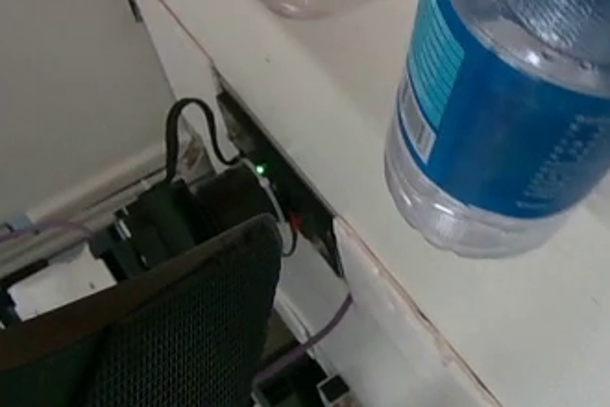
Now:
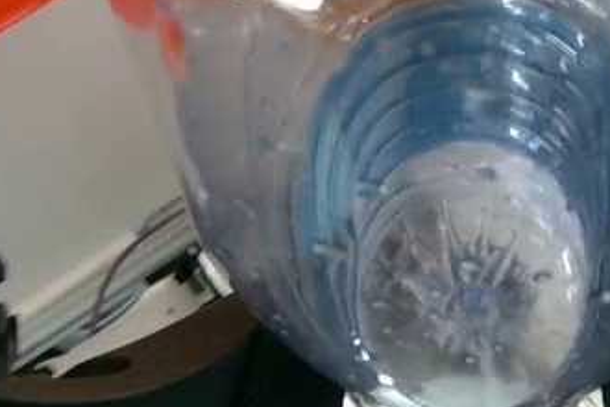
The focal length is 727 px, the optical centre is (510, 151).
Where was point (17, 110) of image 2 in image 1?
out of view
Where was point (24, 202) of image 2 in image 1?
out of view
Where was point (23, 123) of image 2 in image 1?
out of view
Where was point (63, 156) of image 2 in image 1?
out of view
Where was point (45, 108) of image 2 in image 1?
out of view
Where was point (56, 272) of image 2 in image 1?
out of view
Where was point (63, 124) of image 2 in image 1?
out of view
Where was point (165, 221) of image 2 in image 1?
out of view
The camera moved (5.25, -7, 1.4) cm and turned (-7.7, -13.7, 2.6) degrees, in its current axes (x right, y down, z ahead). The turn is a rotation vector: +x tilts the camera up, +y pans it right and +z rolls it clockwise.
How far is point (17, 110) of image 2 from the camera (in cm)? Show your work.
In image 1: out of view, so can't triangulate
Depth ≈ 74.8 cm
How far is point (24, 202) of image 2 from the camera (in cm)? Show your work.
In image 1: out of view, so can't triangulate
Depth ≈ 84.1 cm
